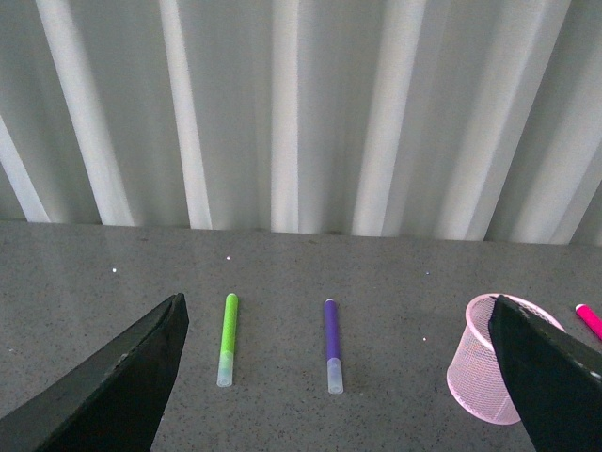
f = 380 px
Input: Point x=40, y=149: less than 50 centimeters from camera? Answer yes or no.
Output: No.
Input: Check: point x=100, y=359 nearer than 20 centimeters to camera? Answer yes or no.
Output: Yes.
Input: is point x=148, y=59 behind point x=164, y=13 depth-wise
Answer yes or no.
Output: Yes.
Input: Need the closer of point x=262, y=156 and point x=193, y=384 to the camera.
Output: The closer one is point x=193, y=384.
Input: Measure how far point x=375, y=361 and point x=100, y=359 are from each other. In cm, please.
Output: approx 40.3 centimeters
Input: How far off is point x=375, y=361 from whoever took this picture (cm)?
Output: 43.4 centimeters, roughly.
